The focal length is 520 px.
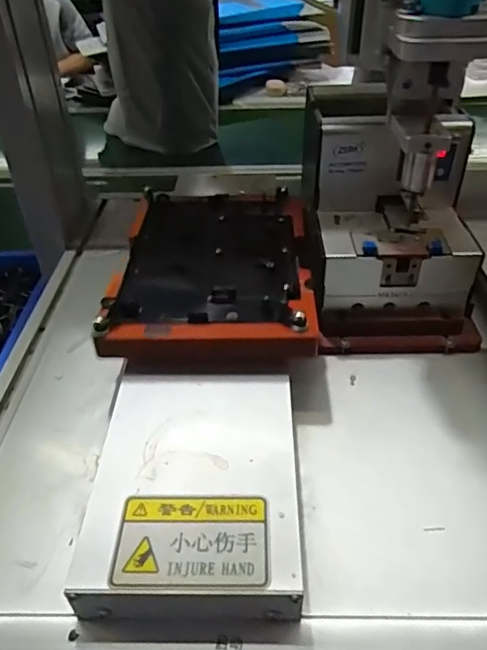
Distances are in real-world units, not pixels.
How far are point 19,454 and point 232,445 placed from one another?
15.4cm

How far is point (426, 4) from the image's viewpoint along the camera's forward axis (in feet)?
0.981

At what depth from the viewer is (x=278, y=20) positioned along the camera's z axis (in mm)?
1487

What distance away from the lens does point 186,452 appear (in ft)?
1.065

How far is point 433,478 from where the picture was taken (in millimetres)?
348

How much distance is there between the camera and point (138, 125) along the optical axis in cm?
122.5

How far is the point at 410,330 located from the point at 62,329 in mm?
312

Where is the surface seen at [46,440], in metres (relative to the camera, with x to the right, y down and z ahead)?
(-0.140, 0.082, 0.371)

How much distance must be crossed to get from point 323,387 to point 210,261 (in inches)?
5.45

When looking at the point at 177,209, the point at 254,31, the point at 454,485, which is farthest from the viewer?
the point at 254,31

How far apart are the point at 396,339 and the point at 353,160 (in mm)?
155

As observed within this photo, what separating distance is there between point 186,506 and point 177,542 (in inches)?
0.89

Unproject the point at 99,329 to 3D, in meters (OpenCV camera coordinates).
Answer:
(-0.103, 0.003, 0.371)

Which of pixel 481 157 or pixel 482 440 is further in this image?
pixel 481 157

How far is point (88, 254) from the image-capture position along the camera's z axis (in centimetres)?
56.7

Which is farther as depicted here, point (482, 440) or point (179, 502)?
point (482, 440)

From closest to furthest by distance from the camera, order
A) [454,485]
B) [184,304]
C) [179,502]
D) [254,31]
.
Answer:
1. [179,502]
2. [454,485]
3. [184,304]
4. [254,31]

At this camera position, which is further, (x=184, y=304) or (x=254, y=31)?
(x=254, y=31)

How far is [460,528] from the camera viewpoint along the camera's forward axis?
0.317 m

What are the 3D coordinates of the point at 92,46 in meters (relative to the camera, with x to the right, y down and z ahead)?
(-0.416, -0.768, 1.436)

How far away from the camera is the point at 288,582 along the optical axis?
0.860ft

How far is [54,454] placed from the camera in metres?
0.362

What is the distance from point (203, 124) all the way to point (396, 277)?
939 mm
